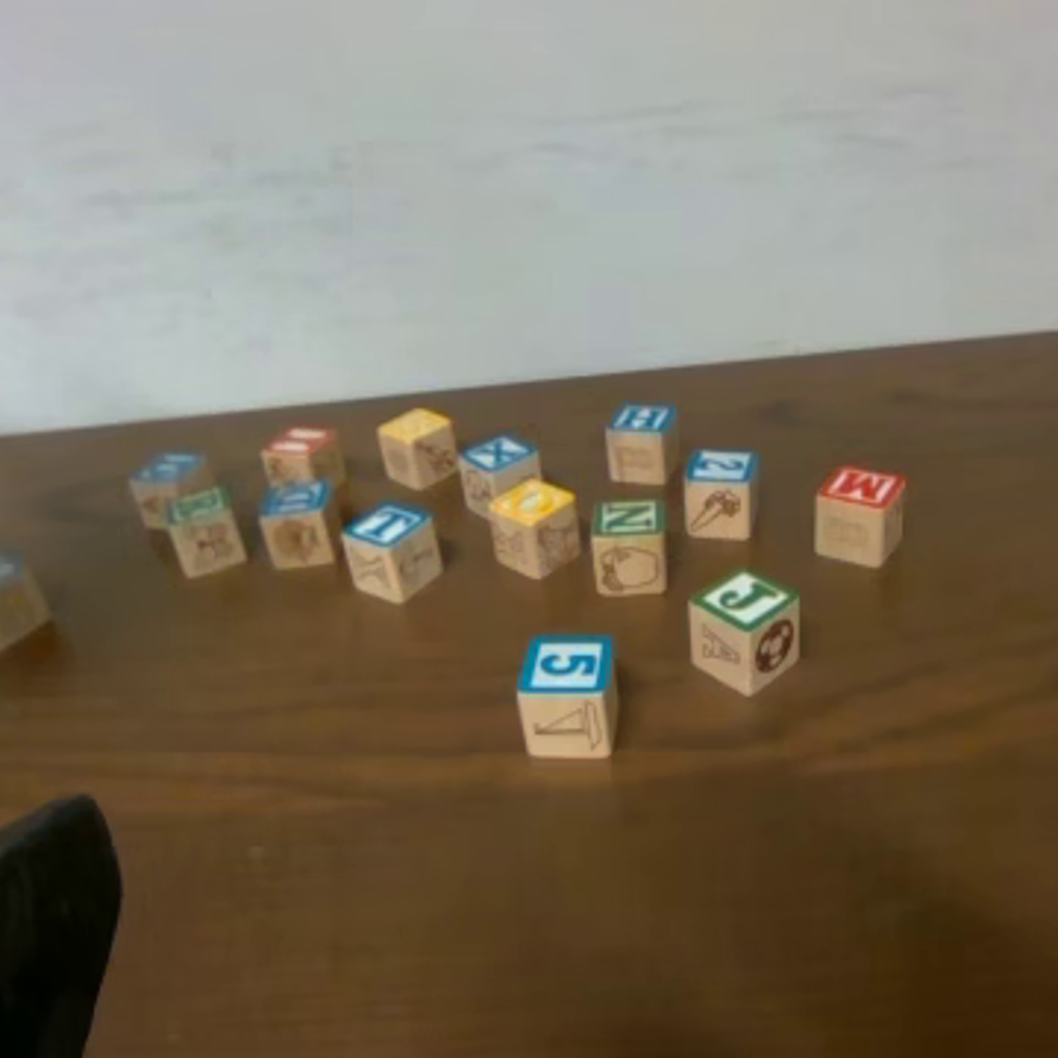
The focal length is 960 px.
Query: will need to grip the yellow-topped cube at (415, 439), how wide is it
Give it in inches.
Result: 1.5 inches
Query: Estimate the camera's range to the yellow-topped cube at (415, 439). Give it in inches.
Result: 19.5 inches
